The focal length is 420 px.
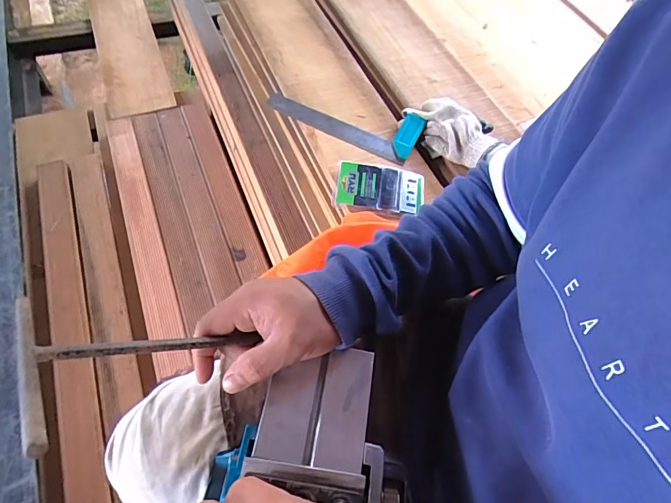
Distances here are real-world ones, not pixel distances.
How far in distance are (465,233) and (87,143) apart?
4.167 feet

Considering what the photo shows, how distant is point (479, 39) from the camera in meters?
1.100

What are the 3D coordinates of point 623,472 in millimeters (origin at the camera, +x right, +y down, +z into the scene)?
(136, 105, 200)

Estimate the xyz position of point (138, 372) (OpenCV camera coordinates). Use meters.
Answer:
(-0.396, 0.242, 0.846)

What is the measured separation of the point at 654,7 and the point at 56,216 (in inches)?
47.40

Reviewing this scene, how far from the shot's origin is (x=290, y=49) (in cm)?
94.5

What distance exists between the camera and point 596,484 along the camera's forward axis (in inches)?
8.17

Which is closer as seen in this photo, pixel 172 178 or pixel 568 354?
pixel 568 354

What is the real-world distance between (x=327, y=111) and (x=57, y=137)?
91.4 centimetres

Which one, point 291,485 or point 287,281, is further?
point 287,281

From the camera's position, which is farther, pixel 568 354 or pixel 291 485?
pixel 291 485

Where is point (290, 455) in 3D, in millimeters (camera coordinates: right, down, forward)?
(-30, 138, 284)

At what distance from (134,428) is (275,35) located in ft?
2.958

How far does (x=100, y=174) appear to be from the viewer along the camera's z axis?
114.3cm

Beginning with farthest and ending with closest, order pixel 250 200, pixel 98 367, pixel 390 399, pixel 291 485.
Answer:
pixel 250 200 → pixel 98 367 → pixel 390 399 → pixel 291 485

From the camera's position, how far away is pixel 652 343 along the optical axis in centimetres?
19.8

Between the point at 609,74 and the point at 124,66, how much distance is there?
1.562m

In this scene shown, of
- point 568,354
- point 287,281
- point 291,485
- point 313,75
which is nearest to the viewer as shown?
point 568,354

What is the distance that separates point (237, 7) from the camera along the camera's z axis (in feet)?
3.762

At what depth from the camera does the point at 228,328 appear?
0.319m

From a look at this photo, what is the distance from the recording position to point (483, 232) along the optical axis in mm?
381

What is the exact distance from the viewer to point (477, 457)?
0.984ft

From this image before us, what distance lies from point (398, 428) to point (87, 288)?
820mm
